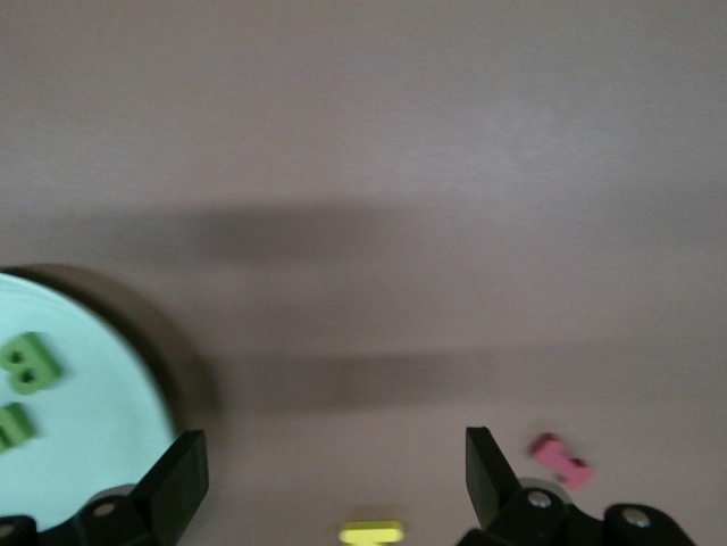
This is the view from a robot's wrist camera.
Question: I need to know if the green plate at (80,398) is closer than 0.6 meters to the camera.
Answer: yes

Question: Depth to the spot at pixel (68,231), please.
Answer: 0.231 meters

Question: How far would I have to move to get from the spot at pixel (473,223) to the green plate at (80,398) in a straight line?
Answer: 0.235 meters

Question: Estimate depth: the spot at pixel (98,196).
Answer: 0.228 meters

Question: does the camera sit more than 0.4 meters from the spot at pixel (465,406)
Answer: no

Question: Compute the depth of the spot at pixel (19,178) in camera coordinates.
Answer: 0.227 meters

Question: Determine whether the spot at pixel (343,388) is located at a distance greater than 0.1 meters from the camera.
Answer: yes

